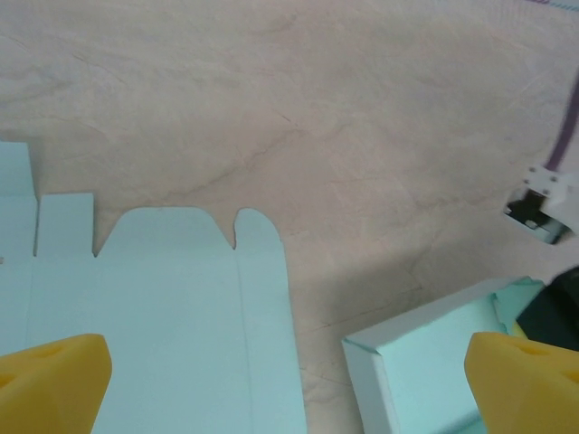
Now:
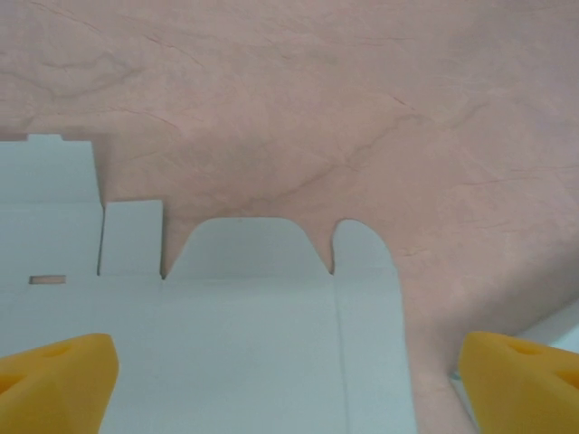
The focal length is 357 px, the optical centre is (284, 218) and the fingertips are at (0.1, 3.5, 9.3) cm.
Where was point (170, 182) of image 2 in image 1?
[99, 178]
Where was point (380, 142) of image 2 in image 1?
[271, 150]
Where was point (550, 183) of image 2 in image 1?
[393, 182]
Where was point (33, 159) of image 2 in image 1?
out of view
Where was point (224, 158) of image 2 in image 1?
[146, 160]
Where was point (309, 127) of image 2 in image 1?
[216, 137]
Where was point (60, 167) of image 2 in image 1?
out of view
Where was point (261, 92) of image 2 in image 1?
[176, 108]
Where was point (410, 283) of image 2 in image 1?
[294, 254]
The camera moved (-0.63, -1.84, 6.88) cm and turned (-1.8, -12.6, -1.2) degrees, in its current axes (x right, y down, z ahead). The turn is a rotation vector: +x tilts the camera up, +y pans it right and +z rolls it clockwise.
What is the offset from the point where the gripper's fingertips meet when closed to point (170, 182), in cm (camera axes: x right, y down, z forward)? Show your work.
Match in image 1: (99, 178)
Lens distortion: small, but the point shifts too little to triangulate reliably
Depth ≈ 23.1 cm
Right of the camera = (x - centre x) * depth / focal length = (170 - 284) * 23.1 / 357 = -7.4 cm
Down from the camera = (y - centre y) * depth / focal length = (182 - 218) * 23.1 / 357 = -2.3 cm
Offset = (right, down, depth) - fingertips = (-7.4, -2.3, 23.1) - (0.1, 3.5, 9.3) = (-7.5, -5.8, 13.8) cm
Is that point where the fingertips would close? no
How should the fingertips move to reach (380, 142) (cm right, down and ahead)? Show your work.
Match in image 1: (271, 150)
Lens distortion: small
Corrected for the turn = (271, 150) rotated by (1.8, 12.6, 1.2) degrees = (352, 138)
Parallax in x = 352 - 380 = -28 px
Pixels from centre = 352 - 284 = 68 px
Depth = (focal length * move right - pixels from centre * move ahead) / parallax = (357 * (-0.63) - 68 * 6.88) / (-28) = (-224.91 - 467.84) / (-28) = -692.75 / (-28) = 24.7 cm
Right of the camera = (x - centre x) * depth / focal length = (380 - 284) * 24.7 / 357 = 6.6 cm
Down from the camera = (y - centre y) * depth / focal length = (142 - 218) * 24.7 / 357 = -5.3 cm
Offset = (right, down, depth) - fingertips = (6.6, -5.3, 24.7) - (0.1, 3.5, 9.3) = (6.5, -8.8, 15.4) cm
Is that point where the fingertips would close? no
